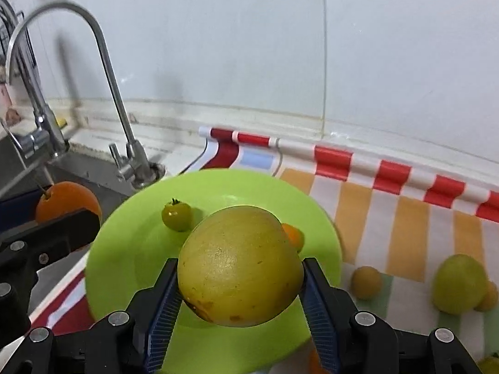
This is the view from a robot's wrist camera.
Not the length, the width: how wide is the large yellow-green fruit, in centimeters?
~4.6 centimetres
